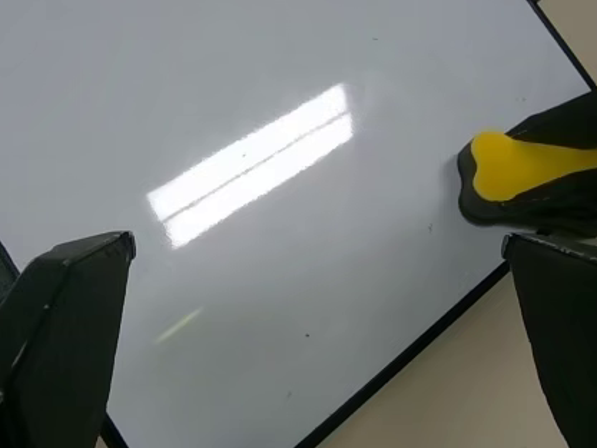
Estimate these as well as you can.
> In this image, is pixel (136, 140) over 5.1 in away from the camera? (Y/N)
Y
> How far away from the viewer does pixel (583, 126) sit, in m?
Approximately 0.231 m
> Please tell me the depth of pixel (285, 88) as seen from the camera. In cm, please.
Approximately 22.2 cm
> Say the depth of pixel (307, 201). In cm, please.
Approximately 21.6 cm
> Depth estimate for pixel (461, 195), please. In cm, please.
Approximately 23.9 cm
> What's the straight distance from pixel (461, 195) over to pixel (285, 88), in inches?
Approximately 3.4 in
